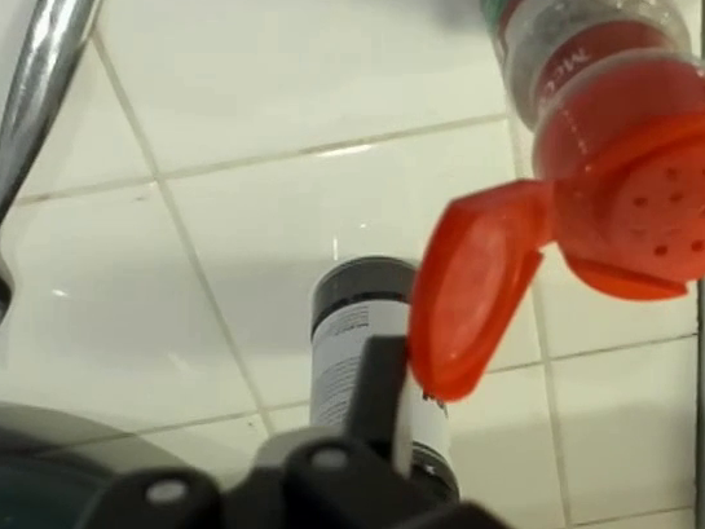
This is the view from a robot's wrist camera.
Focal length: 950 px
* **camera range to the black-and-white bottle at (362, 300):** 31 cm
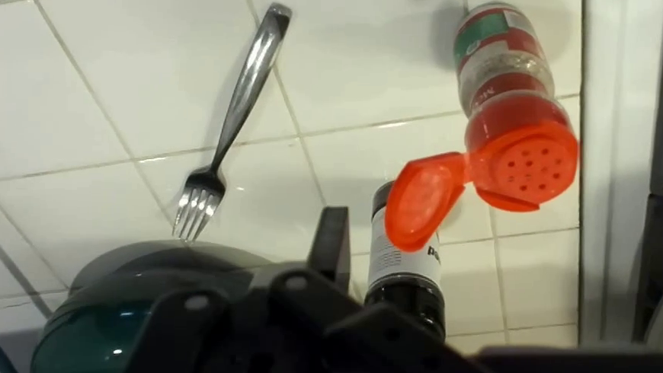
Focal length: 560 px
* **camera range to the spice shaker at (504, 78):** 23 cm
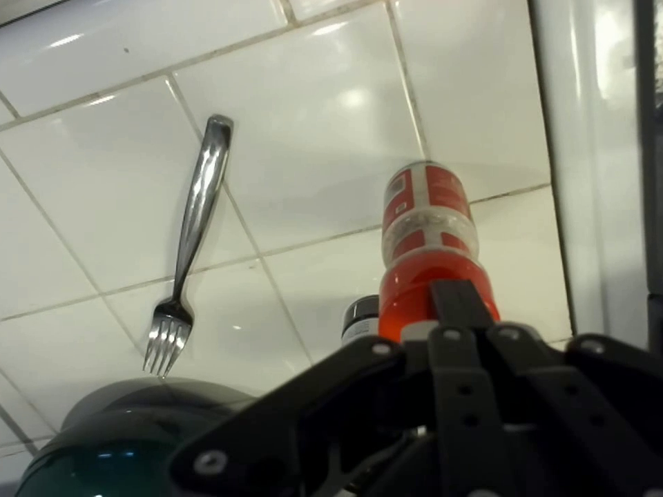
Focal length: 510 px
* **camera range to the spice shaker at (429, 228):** 20 cm
